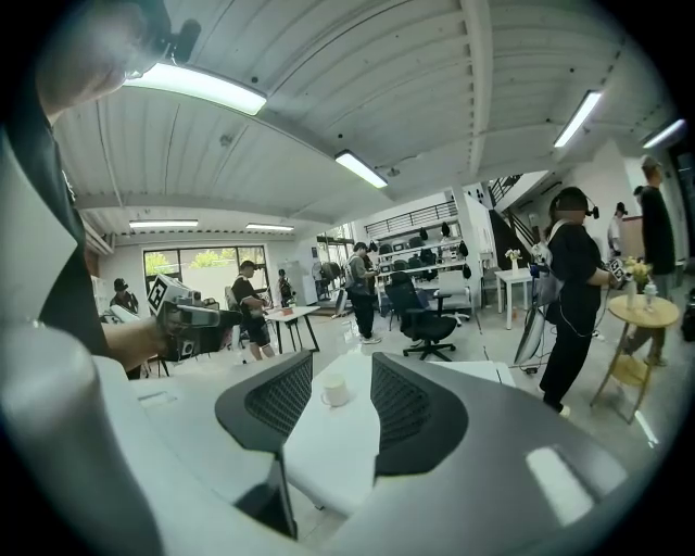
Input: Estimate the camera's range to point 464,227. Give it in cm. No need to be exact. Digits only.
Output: 282
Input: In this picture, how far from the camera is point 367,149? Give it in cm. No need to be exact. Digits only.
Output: 196
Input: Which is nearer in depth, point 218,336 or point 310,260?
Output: point 218,336
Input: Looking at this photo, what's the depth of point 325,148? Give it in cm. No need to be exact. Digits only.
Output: 171
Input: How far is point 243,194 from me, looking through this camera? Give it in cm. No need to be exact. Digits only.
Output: 240
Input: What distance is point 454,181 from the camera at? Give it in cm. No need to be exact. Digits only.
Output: 281
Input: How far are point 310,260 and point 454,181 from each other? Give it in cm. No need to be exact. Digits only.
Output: 505
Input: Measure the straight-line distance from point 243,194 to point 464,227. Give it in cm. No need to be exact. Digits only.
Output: 416
